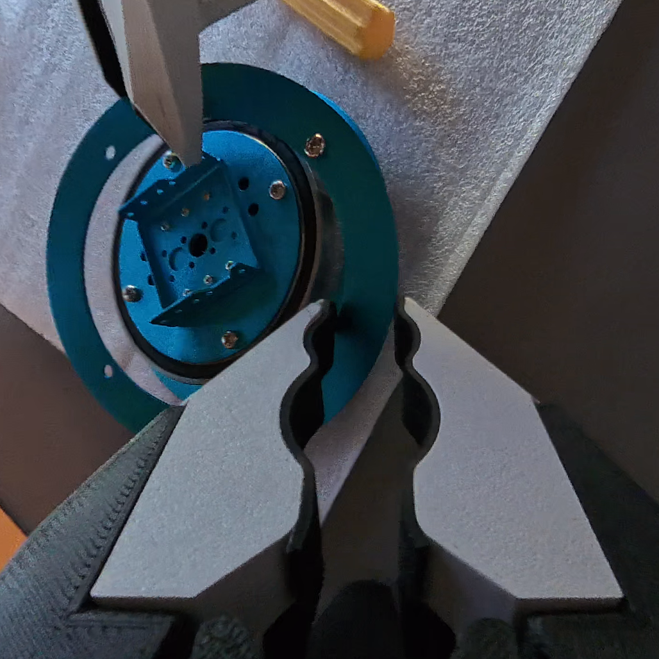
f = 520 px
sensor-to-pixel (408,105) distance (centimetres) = 18.1
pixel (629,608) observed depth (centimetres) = 5.8
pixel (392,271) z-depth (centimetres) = 15.1
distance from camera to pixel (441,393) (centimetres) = 9.6
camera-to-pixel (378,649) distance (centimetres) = 14.9
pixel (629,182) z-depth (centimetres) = 15.1
